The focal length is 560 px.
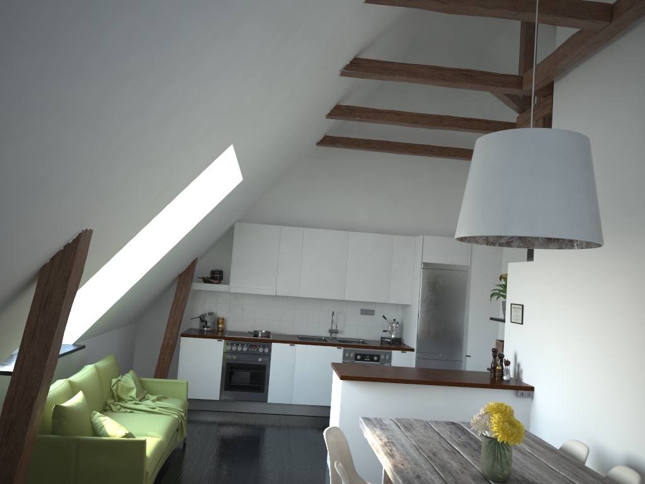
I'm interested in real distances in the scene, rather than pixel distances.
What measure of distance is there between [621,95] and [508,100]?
1.46 meters

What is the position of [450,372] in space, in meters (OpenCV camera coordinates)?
(1.20, 1.23, 5.25)

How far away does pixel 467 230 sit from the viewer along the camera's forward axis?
2.67m

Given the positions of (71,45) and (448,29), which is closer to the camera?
(71,45)

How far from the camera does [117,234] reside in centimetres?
339

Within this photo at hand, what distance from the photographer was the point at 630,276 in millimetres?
3624

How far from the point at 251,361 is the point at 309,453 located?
1.71 m

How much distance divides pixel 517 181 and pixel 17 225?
6.92 feet

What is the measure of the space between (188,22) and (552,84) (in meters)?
3.94

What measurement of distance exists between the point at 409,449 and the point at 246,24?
2.37 metres

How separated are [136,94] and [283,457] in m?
4.11

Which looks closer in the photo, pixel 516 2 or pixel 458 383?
pixel 516 2

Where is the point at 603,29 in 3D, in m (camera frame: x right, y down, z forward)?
(1.87, -1.42, 3.72)

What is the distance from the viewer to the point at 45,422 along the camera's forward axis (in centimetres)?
356

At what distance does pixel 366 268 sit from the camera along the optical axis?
7366 millimetres

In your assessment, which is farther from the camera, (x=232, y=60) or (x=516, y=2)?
(x=516, y=2)

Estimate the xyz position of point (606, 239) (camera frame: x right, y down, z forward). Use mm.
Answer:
(1992, -15, 3921)

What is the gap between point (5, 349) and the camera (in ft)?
11.3

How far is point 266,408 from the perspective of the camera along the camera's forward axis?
691cm

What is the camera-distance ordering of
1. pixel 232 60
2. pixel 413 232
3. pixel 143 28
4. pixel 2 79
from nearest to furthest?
pixel 2 79 → pixel 143 28 → pixel 232 60 → pixel 413 232

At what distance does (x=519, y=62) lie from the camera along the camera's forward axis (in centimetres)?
571

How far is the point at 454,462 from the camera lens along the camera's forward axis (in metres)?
2.95

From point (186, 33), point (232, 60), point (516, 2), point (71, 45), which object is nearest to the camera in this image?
point (71, 45)
